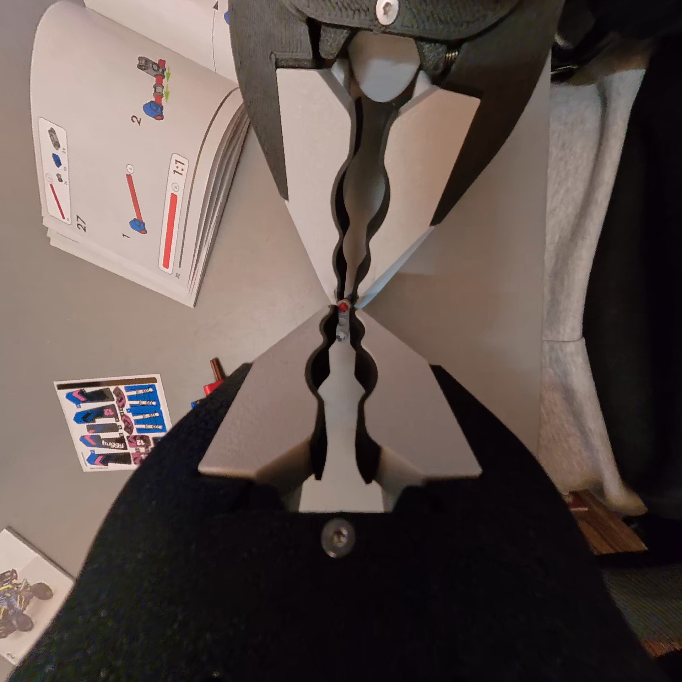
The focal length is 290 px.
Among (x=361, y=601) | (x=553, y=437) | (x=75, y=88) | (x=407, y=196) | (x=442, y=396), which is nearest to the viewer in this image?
(x=361, y=601)

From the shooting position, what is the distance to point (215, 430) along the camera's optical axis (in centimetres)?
7.4

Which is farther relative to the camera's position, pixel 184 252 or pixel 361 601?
pixel 184 252

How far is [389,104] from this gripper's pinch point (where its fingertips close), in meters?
0.126

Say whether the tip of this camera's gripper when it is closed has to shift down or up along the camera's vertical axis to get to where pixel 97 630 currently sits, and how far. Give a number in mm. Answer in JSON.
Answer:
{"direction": "down", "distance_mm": 55}

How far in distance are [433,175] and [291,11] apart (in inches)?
2.43

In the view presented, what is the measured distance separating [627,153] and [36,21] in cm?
37.9

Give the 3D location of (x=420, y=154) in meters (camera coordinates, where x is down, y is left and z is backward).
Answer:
(-0.065, -0.028, -0.099)

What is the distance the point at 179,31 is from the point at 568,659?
0.885 ft

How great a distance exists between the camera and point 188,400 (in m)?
0.217

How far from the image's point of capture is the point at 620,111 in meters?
0.199

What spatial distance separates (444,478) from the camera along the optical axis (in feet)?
0.208

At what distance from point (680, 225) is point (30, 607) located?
0.598m

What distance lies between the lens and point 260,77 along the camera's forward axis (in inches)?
3.60

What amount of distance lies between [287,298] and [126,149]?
0.394 feet

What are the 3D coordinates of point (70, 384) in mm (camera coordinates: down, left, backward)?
(34, 207, -219)

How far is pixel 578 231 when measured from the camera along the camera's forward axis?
0.700 ft

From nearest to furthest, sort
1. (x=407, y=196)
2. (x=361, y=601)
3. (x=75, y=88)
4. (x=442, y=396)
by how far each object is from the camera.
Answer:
(x=361, y=601) → (x=442, y=396) → (x=407, y=196) → (x=75, y=88)

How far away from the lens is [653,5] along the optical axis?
0.452 feet

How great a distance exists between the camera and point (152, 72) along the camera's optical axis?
0.151 m

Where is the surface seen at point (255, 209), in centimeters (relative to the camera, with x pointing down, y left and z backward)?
(-8.5, 5.5, -18.3)

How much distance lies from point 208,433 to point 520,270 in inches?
7.74

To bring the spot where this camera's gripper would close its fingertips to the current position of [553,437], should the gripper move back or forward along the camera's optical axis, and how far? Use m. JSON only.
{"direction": "forward", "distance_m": 0.120}

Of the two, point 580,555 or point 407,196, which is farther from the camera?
point 407,196

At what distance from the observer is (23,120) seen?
7.01 inches

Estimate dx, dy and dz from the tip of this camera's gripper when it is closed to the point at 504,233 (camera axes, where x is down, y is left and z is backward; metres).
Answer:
(-0.053, -0.102, -0.025)

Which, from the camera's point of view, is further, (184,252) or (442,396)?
(184,252)
